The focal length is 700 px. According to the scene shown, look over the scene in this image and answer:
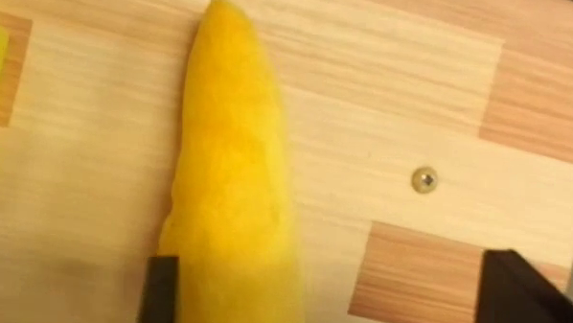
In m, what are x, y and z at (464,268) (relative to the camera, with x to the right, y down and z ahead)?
(0.053, 0.032, 0.214)

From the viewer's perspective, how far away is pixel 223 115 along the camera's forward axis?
0.181 meters

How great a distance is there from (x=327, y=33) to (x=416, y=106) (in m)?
0.034

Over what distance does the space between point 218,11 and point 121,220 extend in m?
0.064

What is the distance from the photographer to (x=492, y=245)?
21.7 cm

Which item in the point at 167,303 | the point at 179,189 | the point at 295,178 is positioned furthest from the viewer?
the point at 295,178

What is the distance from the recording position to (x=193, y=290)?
171mm

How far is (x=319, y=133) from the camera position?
20.7cm

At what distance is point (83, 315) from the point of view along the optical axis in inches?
7.64

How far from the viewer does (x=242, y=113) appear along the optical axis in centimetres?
18.1

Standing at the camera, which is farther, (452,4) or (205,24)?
(452,4)

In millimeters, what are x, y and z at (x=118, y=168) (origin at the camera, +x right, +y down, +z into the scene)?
(-48, 2, 196)

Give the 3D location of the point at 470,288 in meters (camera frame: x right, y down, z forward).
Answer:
(0.055, 0.038, 0.215)

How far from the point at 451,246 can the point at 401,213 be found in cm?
1.8

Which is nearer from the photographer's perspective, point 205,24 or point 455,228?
point 205,24

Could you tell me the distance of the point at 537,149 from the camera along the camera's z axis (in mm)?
220

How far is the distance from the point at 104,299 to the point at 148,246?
20mm

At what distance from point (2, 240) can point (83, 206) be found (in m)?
0.024

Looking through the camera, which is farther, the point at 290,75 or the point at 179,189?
the point at 290,75

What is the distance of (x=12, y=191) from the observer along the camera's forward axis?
0.621ft

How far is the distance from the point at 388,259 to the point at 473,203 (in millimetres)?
31

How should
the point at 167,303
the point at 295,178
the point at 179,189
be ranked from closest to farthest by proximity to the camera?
the point at 167,303 < the point at 179,189 < the point at 295,178

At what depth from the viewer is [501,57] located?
8.60 inches
